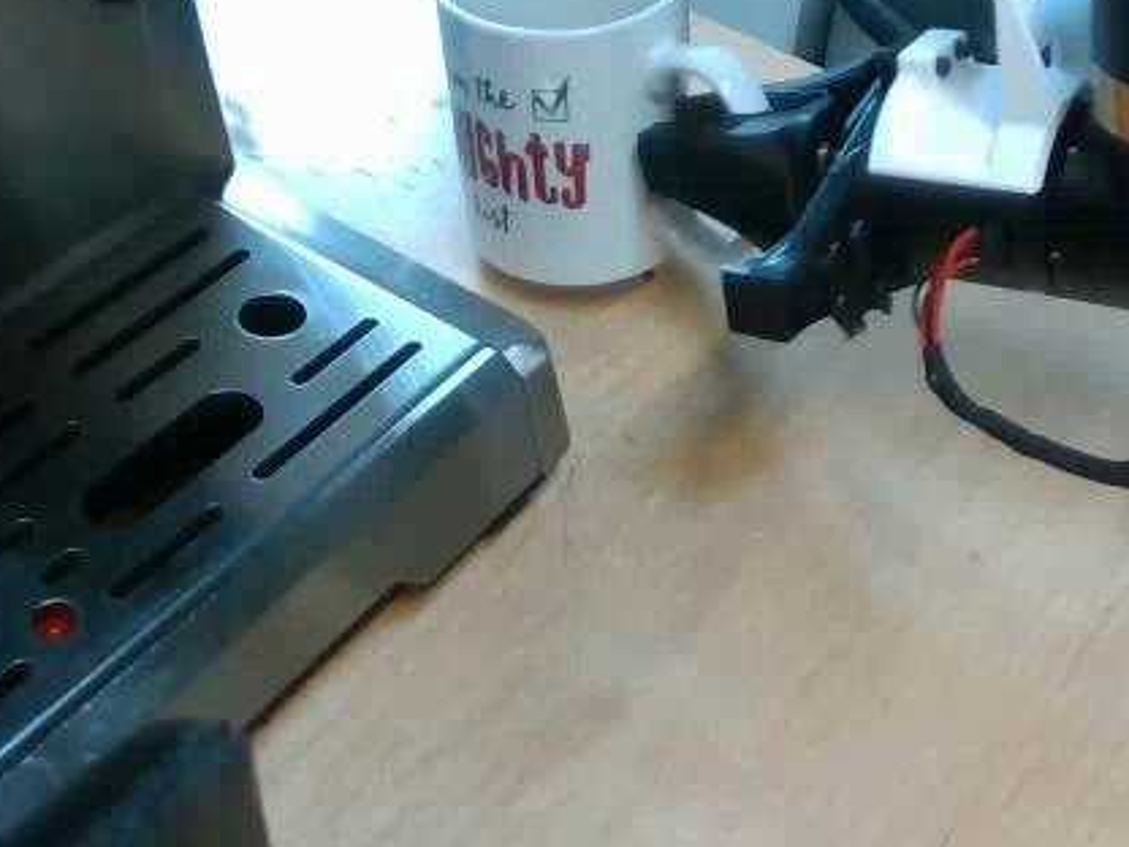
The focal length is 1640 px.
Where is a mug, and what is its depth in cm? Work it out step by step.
Location: (557, 107)
Endpoints: (455, 120), (748, 75)
Size in pixels = √((748 − 455)² + (120 − 75)²) = 296 px
True size ≈ 9.7 cm
Depth = focal length × true size / size in pixels = 1640 × 9.7 / 296 = 53.7 cm
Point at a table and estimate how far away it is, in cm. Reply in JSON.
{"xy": [861, 661], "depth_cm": 48.0}
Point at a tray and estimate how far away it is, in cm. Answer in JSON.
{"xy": [411, 413], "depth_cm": 44.7}
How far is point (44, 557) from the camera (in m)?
0.400
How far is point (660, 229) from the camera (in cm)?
54.7
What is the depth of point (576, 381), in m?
0.548
